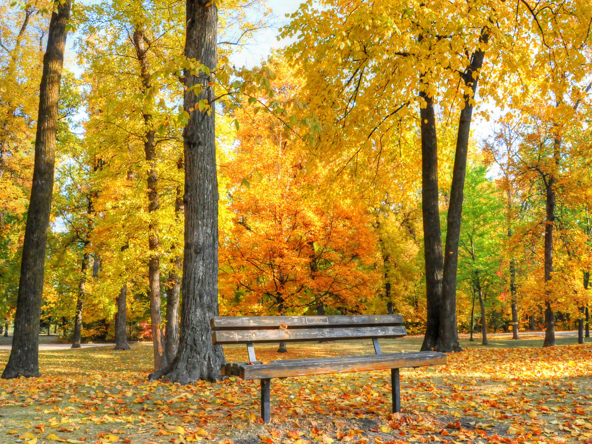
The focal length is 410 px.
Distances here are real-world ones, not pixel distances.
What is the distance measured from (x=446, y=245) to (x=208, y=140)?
6.46 meters

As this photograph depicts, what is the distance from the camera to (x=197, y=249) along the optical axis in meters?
5.57

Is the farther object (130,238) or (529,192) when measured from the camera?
(529,192)

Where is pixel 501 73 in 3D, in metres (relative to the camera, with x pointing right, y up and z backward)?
(4.22, 3.07, -8.54)

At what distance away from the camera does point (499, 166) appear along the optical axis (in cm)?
1878

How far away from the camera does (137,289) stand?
2534cm

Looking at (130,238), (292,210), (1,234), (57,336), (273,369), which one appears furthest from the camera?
(57,336)

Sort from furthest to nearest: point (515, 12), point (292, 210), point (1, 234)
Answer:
1. point (1, 234)
2. point (292, 210)
3. point (515, 12)

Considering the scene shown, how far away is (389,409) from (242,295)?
47.7ft

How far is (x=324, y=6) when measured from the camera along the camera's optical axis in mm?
10306

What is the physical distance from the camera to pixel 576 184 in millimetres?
13764

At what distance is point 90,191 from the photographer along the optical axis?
1860cm

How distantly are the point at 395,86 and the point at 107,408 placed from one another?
25.2 ft

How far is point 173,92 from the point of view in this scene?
11023mm

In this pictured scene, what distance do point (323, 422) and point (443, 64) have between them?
21.3 ft

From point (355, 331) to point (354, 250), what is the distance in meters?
11.1

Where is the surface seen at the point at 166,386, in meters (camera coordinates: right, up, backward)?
(-1.54, -1.97, -4.83)

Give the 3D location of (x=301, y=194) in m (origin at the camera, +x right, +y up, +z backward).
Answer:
(0.17, 0.86, -12.46)

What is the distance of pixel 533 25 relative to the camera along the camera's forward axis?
319 inches

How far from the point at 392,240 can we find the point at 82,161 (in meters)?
16.5

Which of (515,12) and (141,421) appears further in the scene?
(515,12)

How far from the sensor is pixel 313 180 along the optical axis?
50.4 ft

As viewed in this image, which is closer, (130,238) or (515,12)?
(515,12)
